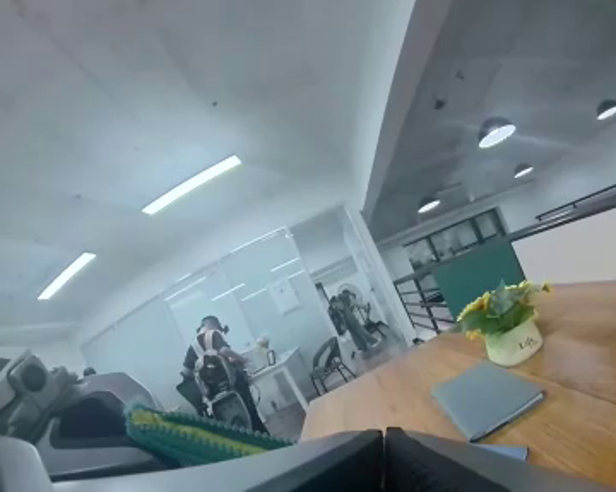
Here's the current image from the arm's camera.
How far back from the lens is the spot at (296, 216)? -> around 384.8 cm
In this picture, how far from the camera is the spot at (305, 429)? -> around 64.4 cm
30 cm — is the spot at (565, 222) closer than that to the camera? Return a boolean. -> false
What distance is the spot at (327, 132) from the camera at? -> around 374.8 cm
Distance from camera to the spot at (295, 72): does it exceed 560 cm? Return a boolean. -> false
